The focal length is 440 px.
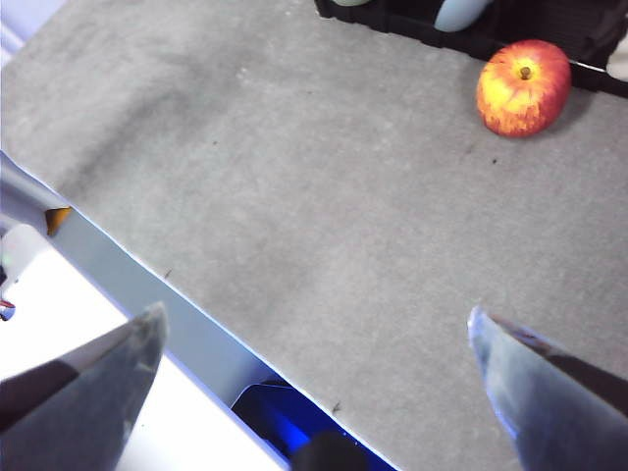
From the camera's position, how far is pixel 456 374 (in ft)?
1.08

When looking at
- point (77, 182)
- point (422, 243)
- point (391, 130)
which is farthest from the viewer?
point (77, 182)

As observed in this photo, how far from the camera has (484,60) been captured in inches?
17.19

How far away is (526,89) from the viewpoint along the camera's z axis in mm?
338

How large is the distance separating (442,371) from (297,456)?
22.6cm

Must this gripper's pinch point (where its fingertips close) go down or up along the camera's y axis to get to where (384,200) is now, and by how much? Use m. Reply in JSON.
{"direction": "up", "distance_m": 0.057}

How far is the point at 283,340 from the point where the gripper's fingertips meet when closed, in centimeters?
25.9

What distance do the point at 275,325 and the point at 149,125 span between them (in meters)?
0.32

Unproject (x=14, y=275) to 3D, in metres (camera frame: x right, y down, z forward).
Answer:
(-0.358, 0.048, 0.516)

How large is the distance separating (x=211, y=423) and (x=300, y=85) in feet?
1.18

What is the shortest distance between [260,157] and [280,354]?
0.697ft

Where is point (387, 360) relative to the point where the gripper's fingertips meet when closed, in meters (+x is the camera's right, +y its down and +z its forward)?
(0.051, 0.074, 0.215)

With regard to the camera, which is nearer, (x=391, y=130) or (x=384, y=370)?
(x=384, y=370)

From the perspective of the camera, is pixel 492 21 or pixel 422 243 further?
pixel 492 21

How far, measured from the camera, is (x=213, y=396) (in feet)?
1.28

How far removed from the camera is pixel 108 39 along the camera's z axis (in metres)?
0.67

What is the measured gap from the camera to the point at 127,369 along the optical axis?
10.6cm

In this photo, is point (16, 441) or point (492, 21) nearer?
point (16, 441)

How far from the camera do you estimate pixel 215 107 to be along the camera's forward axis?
53.1cm

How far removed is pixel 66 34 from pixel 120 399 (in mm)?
791

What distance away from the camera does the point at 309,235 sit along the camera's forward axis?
416 mm

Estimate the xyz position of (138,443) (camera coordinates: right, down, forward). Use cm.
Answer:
(-15.8, 18.1, 38.4)

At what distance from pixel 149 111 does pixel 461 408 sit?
491 mm

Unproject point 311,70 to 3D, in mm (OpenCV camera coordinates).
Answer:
(-12, -188, 508)

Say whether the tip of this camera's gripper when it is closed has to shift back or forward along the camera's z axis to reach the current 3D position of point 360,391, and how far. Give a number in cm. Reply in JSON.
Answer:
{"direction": "forward", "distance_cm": 21.1}

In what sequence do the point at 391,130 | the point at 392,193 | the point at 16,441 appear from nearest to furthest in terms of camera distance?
the point at 16,441
the point at 392,193
the point at 391,130

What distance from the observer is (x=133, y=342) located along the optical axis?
0.355 feet
